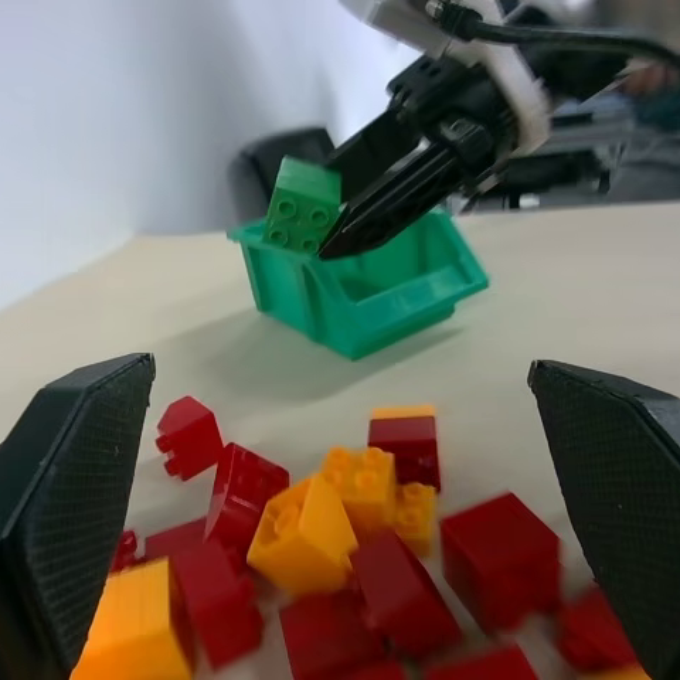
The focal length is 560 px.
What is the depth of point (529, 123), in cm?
23.8
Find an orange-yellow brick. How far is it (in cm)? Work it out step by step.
Pixel: (302, 544)
Edges: (288, 591), (328, 485)
Apparent span = √((328 − 288)² + (591 − 485)²) = 113 px
True span ≈ 4.1 cm
Depth = focal length × true span ÷ apparent span = 560 × 4.1 ÷ 113 = 20.3 cm
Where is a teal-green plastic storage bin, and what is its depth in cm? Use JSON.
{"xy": [356, 305], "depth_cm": 37.5}
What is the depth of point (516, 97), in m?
0.235
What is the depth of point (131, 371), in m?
0.091
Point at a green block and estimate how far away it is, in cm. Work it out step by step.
Pixel: (302, 213)
Edges: (272, 198), (337, 218)
Apparent span = √((337 − 272)² + (218 − 198)²) = 68 px
True span ≈ 3.0 cm
Depth = focal length × true span ÷ apparent span = 560 × 3.0 ÷ 68 = 24.7 cm
